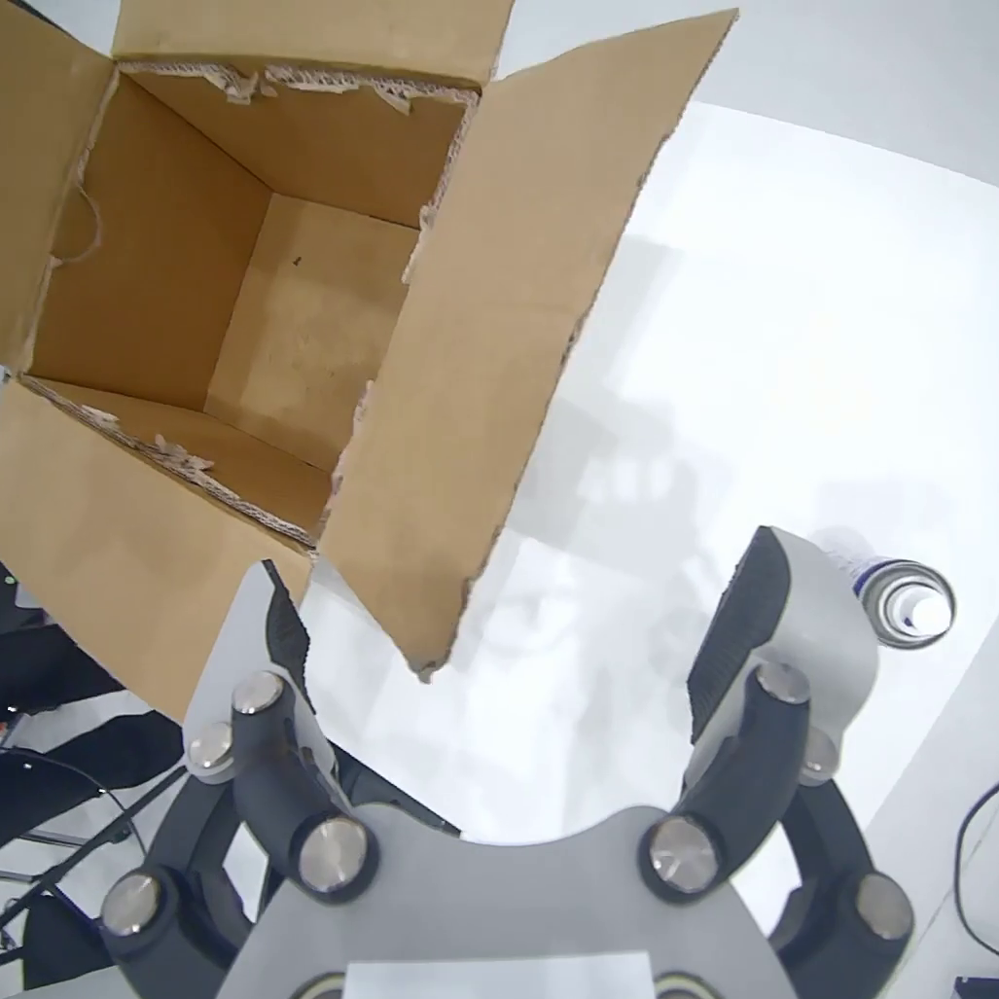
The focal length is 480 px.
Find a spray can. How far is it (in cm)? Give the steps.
Location: (906, 597)
Opposite edges: (885, 558), (931, 643)
Size in the image = √((931 - 885)² + (643 - 558)²) = 97 px
Physical size ≈ 4.2 cm
Depth = focal length × physical size / size in the image = 480 × 4.2 / 97 = 20.8 cm
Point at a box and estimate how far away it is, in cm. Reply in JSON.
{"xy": [283, 272], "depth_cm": 42.5}
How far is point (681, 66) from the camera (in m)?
0.142
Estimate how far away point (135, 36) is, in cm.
26.6
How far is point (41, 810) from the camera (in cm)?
71.1
